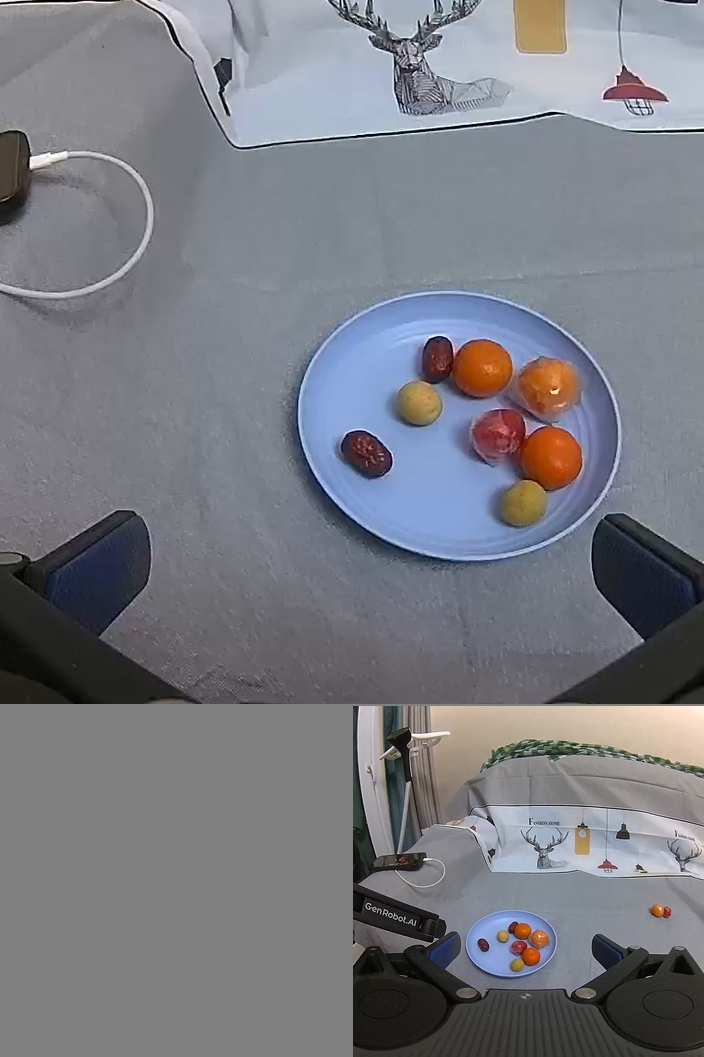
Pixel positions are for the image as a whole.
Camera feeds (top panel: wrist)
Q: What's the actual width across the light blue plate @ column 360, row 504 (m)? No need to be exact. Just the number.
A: 0.19
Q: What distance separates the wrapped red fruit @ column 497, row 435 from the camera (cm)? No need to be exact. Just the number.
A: 39
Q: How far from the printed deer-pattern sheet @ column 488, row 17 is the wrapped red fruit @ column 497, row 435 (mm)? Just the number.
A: 507
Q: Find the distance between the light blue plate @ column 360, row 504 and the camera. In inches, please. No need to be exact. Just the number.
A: 15
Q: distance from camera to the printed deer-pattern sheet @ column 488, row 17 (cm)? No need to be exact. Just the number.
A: 68
